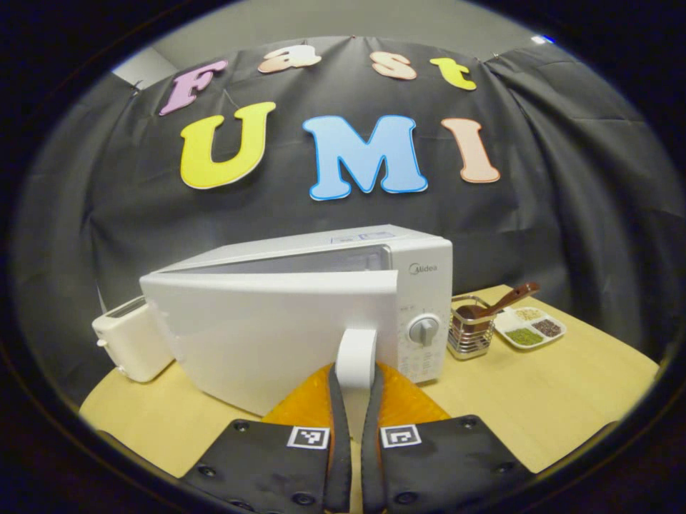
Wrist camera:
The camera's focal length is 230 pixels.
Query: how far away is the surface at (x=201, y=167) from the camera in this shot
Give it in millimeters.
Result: about 577 mm
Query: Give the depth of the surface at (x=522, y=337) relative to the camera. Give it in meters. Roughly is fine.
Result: about 0.36 m
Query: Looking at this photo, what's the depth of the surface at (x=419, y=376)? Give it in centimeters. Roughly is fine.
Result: about 31 cm
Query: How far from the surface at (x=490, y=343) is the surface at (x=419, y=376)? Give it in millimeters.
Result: about 223 mm
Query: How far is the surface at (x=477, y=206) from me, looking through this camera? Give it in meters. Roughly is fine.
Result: about 0.68 m
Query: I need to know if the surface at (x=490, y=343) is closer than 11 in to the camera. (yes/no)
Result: no
